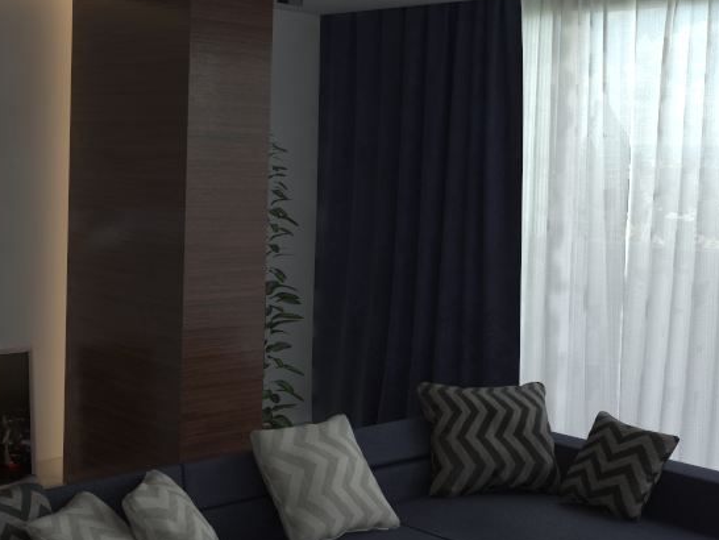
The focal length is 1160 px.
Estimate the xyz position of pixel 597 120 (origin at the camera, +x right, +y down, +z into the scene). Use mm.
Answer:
(1154, -725, 5562)

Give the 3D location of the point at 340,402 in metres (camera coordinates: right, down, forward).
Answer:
(-0.11, 0.78, 6.96)

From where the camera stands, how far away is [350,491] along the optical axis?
4.31 metres

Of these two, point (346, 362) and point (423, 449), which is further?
point (346, 362)

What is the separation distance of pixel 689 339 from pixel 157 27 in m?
2.80

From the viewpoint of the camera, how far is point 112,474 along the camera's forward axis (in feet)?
18.8

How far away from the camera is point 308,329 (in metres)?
7.10

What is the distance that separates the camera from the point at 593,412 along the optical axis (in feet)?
18.6

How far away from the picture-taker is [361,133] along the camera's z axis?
263 inches

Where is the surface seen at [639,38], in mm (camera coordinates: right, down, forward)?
(1321, -1091, 5379)

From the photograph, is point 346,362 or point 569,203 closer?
point 569,203

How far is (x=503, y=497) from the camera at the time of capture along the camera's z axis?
4846 millimetres

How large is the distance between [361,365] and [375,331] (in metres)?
0.26

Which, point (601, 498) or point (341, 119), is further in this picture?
point (341, 119)

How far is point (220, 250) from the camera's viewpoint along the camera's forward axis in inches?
210

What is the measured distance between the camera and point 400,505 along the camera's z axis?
15.6 ft

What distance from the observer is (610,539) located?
14.0 ft

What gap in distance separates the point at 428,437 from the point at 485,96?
1985mm

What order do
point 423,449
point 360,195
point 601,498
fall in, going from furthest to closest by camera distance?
point 360,195 → point 423,449 → point 601,498

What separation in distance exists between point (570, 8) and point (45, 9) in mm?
2638

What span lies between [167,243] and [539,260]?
1881mm

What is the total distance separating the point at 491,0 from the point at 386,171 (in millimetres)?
1177

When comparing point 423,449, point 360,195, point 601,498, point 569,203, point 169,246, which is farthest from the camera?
point 360,195
